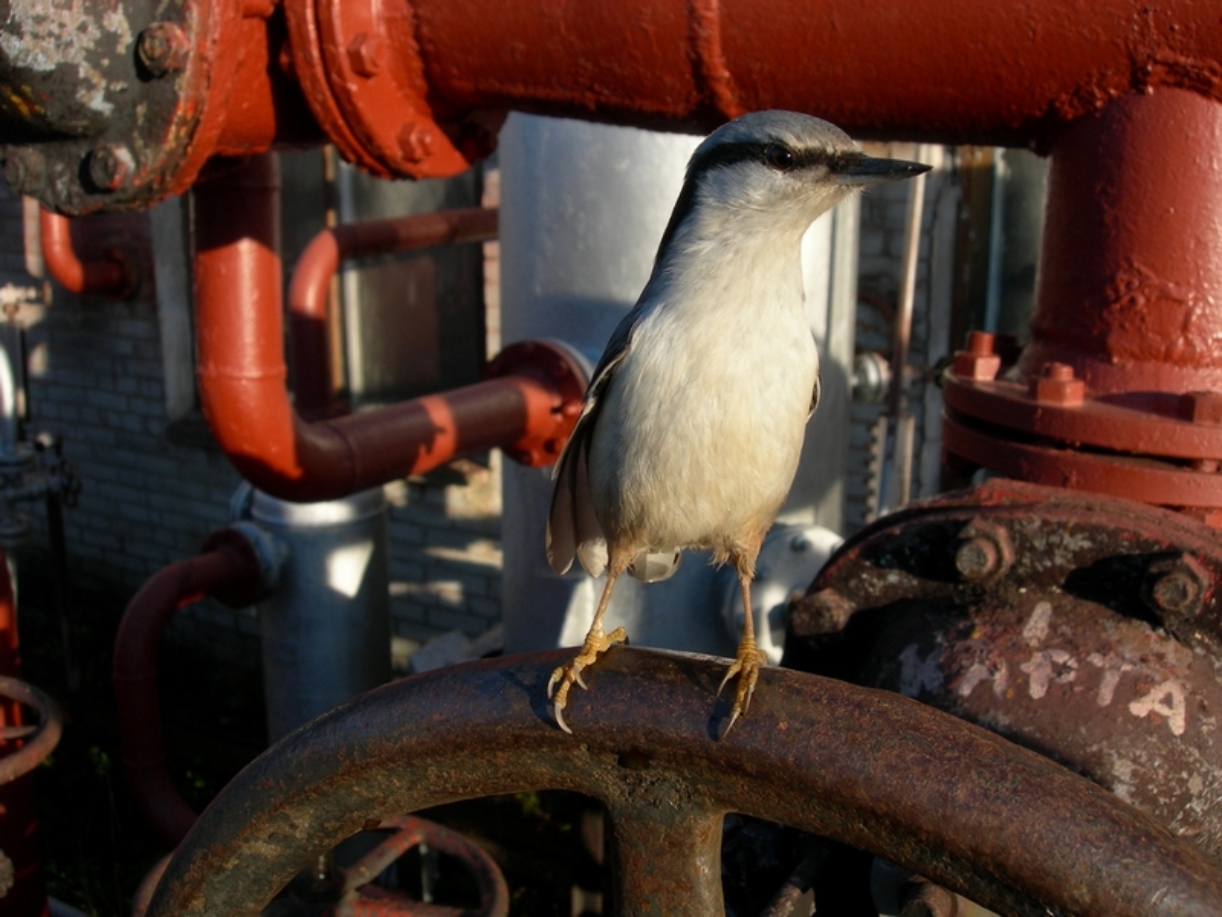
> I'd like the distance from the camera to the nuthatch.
32.3 cm
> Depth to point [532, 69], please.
37.2 cm
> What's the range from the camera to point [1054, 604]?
31.4 cm
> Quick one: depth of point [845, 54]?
34.0 cm
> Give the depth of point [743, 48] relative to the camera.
34.8 cm
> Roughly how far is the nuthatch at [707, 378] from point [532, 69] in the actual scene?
8.8 cm
